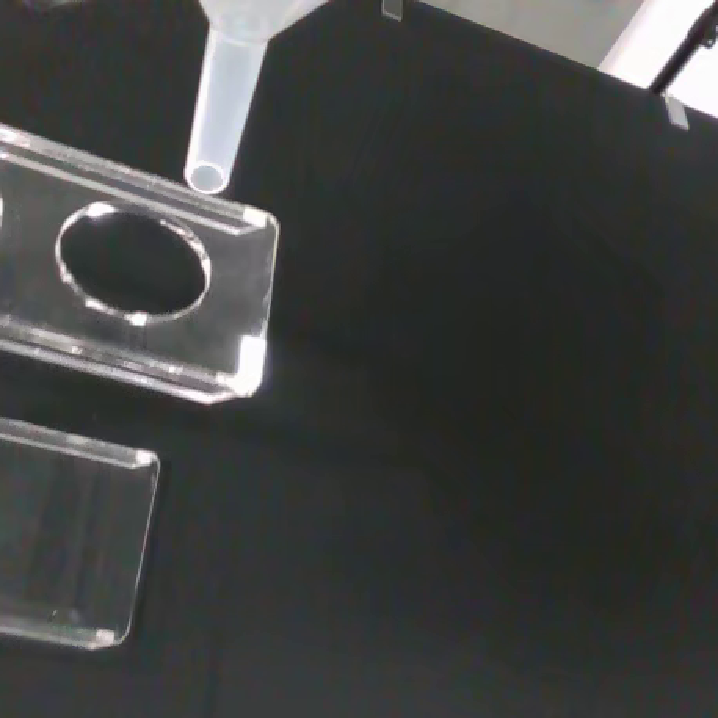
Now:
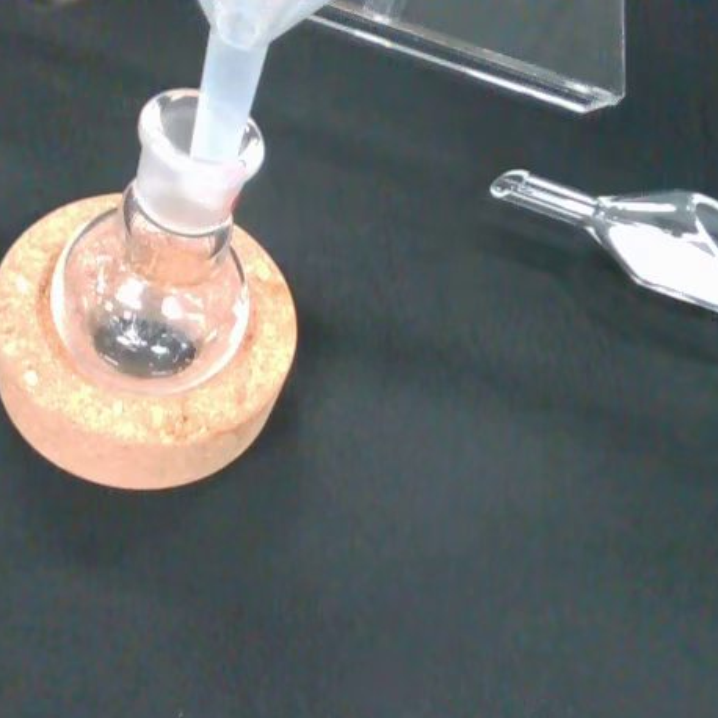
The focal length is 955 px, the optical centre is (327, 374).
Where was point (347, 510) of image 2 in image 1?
out of view
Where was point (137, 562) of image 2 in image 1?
out of view
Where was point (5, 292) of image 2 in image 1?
out of view
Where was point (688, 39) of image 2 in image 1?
[221, 528]
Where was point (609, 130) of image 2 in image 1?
[112, 670]
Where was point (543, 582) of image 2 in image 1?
out of view
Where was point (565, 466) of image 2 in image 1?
out of view
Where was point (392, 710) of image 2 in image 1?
out of view
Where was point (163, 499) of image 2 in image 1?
out of view
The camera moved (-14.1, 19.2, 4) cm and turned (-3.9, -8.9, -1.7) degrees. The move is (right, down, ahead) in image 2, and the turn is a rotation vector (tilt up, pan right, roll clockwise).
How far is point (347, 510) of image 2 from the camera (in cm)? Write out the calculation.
In image 1: out of view, so can't triangulate
Estimated depth ≈ 26.9 cm
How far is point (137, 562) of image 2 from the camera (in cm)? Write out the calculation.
In image 1: out of view, so can't triangulate
Estimated depth ≈ 24.6 cm
